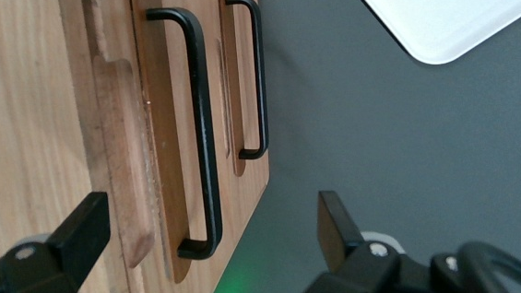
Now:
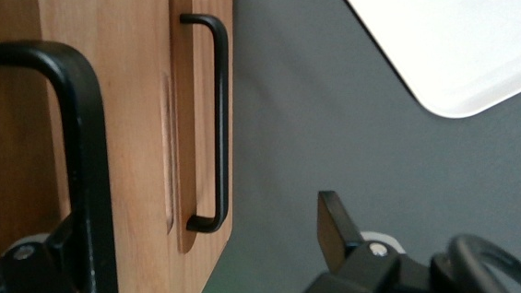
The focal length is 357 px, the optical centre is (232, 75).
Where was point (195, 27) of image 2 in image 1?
[234, 7]
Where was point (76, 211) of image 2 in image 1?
[194, 95]
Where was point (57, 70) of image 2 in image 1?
[182, 18]
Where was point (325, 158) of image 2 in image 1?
[341, 108]
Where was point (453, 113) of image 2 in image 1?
[438, 61]
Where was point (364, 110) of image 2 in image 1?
[368, 66]
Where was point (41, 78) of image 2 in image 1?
[163, 31]
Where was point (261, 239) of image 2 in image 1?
[294, 181]
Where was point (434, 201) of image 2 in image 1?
[431, 134]
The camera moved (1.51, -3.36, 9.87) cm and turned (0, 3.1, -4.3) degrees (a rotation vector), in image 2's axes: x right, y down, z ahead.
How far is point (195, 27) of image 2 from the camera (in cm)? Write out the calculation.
In image 1: (234, 7)
Lens distortion: small
Corrected for the turn = (234, 7) rotated by (0, -3.1, 4.3) degrees = (220, 7)
Disparity in x = 220 - 195 = 25 px
Pixels from centre = 220 - 232 = -12 px
Depth = (focal length * move right - pixels from centre * move ahead) / disparity = (357 * 1.51 - (-12) * 9.87) / 25 = (539.07 - (-118.44)) / 25 = 657.51 / 25 = 26.3 cm
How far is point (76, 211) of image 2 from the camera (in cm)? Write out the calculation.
In image 1: (194, 95)
Lens distortion: small
Corrected for the turn = (194, 95) rotated by (0, -3.1, 4.3) degrees = (173, 91)
Disparity in y = 91 - 211 = -120 px
Pixels from centre = 91 - 75 = 16 px
Depth = (focal length * move down - pixels from centre * move ahead) / disparity = (357 * (-3.36) - 16 * 9.87) / (-120) = (-1199.52 - 157.92) / (-120) = -1357.44 / (-120) = 11.3 cm
